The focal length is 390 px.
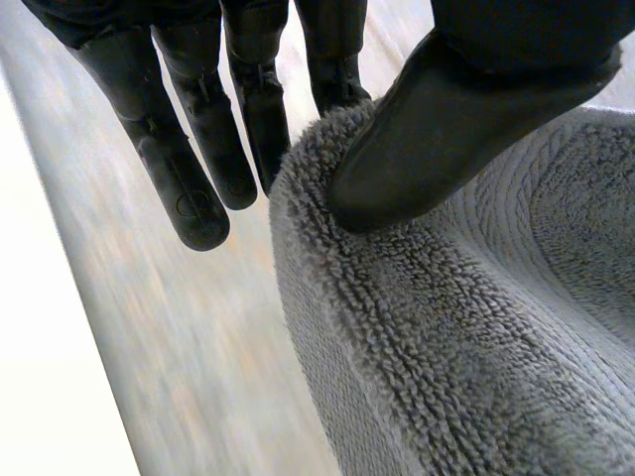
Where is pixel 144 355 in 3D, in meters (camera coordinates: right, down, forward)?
(-0.229, 0.151, 0.510)

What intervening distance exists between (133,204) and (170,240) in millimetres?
79

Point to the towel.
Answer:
(476, 337)

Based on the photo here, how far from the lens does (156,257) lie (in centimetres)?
53.8

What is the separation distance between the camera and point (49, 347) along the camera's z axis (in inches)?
18.61

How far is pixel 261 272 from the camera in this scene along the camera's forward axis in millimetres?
526

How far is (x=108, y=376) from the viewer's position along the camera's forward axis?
0.507 metres

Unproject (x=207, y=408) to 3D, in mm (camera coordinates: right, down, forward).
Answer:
(-141, 212, 493)

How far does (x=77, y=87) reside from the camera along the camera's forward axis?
60.3 centimetres

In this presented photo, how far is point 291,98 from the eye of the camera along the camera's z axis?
1.995ft

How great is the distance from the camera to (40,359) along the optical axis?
462 millimetres

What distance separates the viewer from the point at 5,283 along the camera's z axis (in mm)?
480

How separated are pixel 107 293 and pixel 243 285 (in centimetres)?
18.9

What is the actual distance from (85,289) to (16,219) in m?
0.129

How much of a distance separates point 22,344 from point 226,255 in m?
0.261
